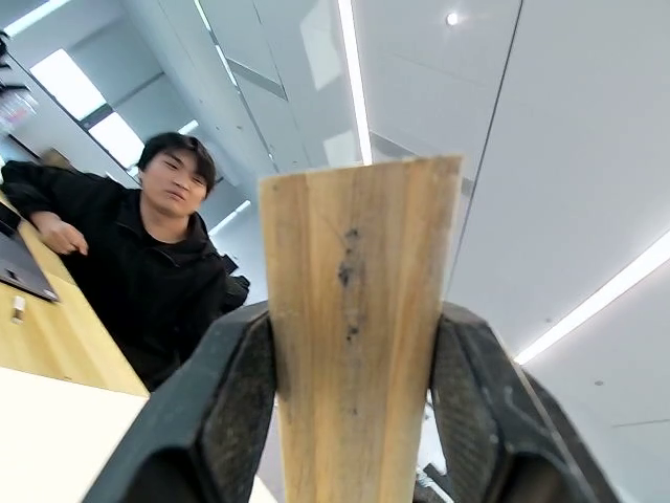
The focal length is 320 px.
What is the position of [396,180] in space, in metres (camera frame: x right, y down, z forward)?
(0.011, -0.021, 0.069)

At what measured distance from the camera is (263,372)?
7.9 centimetres

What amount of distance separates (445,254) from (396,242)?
13 mm

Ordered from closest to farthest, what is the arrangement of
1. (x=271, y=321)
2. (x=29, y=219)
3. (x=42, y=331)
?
(x=271, y=321) < (x=42, y=331) < (x=29, y=219)

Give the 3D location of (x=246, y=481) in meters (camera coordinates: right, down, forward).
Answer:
(-0.021, 0.045, 0.069)

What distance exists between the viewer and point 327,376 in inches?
3.24

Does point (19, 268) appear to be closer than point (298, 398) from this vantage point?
No

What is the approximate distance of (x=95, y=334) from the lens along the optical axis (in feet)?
2.230

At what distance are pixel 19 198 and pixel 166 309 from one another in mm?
476

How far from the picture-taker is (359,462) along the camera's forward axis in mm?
91

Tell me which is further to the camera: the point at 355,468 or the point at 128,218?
the point at 128,218

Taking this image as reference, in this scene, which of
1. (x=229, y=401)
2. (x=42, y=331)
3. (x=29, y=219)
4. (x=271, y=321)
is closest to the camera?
(x=229, y=401)

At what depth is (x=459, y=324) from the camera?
76 mm

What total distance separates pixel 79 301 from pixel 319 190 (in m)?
0.920

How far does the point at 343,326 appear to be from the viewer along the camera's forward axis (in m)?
0.078

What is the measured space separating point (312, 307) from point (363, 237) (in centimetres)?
2.1

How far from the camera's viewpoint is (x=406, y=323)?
7.7 centimetres

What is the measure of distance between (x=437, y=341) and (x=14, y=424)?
0.479 metres

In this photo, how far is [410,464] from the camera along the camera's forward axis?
0.094 meters

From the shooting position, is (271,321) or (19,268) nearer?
(271,321)

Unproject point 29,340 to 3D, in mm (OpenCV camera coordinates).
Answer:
(-493, 100, 492)

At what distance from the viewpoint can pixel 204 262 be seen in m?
1.002

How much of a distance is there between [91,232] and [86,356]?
48.8 centimetres
